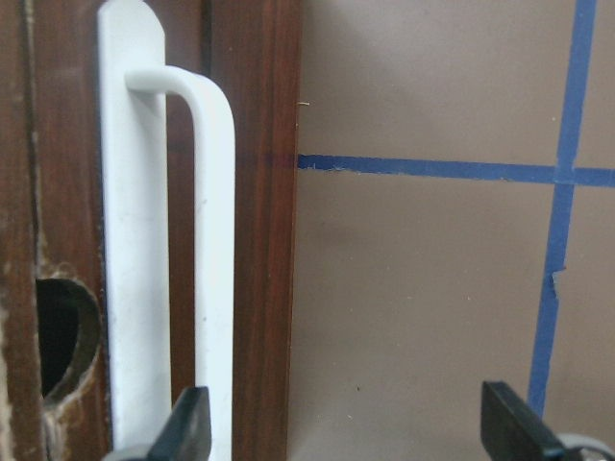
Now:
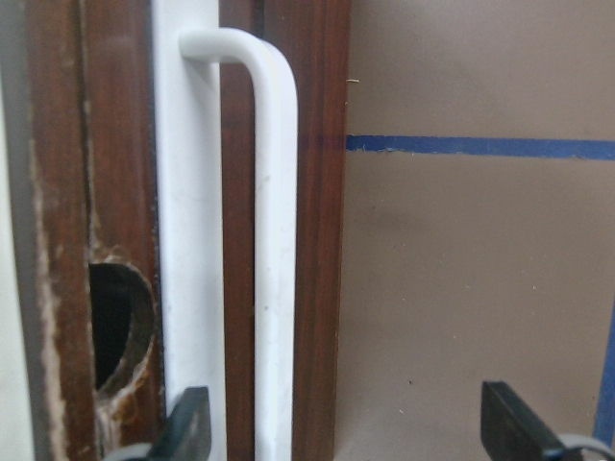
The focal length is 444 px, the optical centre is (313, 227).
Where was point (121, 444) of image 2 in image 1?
[67, 446]
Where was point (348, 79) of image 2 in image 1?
[299, 102]
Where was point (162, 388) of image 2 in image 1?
[108, 394]
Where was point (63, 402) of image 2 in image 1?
[10, 407]
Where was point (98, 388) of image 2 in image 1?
[45, 394]
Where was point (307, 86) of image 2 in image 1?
[255, 111]
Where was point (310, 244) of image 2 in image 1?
[260, 258]
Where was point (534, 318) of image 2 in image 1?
[469, 326]
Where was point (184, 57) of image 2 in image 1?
[130, 89]
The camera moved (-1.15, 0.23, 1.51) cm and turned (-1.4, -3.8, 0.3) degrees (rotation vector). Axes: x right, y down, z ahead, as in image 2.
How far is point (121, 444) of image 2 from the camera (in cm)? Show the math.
Same point in image 1: (67, 446)
Lens distortion: small
Corrected for the turn = (67, 446) rotated by (1.4, 3.8, -0.3) degrees = (108, 427)
Disparity in y = 427 − 444 = -17 px
Pixels from centre = 427 − 227 = 200 px
Depth = (focal length × move down − pixels from centre × move ahead) ÷ disparity = (444 × 0.23 − 200 × 1.51) ÷ (-17) = (102.12 − 302) ÷ (-17) = -199.88 ÷ (-17) = 11.8 cm
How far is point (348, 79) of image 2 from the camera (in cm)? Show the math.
Same point in image 1: (299, 102)
Lens distortion: small
Corrected for the turn = (299, 102) rotated by (1.4, 3.8, -0.3) degrees = (328, 90)
Disparity in x = 328 − 348 = -20 px
Pixels from centre = 328 − 313 = 15 px
Depth = (focal length × move right − pixels from centre × move ahead) ÷ disparity = (444 × (-1.15) − 15 × 1.51) ÷ (-20) = (-510.6 − 22.65) ÷ (-20) = -533.25 ÷ (-20) = 26.7 cm
